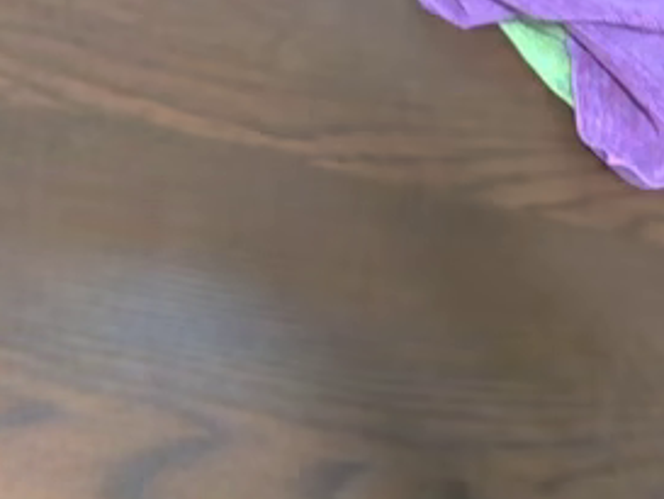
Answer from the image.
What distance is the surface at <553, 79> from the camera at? It's 56.8 cm away.
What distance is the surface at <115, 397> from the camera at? It's 38.9 cm away.
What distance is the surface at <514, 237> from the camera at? It's 50.0 cm away.
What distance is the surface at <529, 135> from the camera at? It's 54.6 cm away.
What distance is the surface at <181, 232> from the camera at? It's 44.3 cm away.
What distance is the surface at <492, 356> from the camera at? It's 45.6 cm away.
